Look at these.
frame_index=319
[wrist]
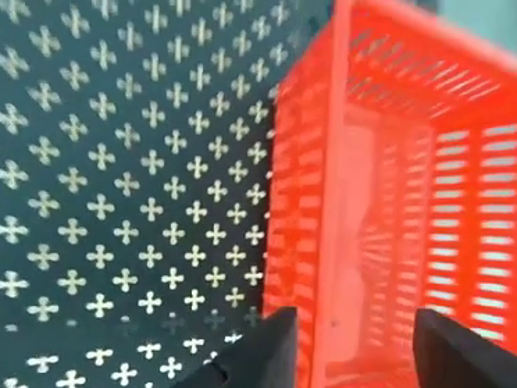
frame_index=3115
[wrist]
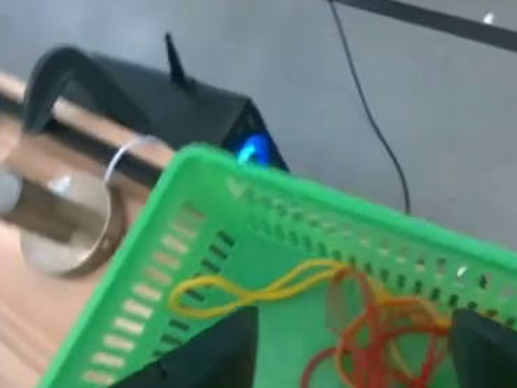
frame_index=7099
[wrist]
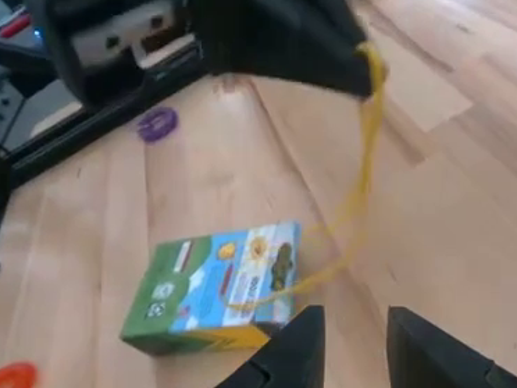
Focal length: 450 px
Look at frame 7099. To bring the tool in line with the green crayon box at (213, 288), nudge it left.
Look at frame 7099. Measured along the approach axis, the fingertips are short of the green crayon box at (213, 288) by 5.9 in.
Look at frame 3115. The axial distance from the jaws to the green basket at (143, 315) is 2.7 in.
